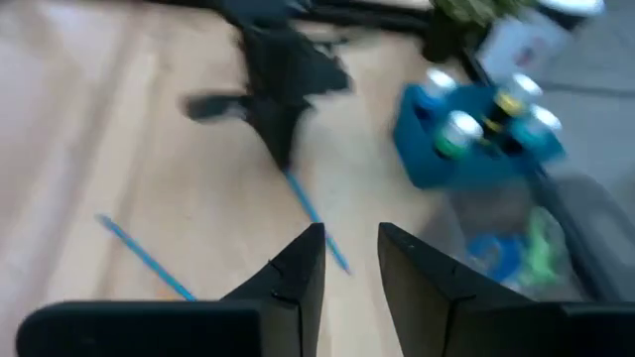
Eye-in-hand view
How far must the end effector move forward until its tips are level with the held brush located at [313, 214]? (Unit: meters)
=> 0.218 m.
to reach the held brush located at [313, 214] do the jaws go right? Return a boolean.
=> False
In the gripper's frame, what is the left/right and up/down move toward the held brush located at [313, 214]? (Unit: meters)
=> 0.018 m left, 0.102 m down.
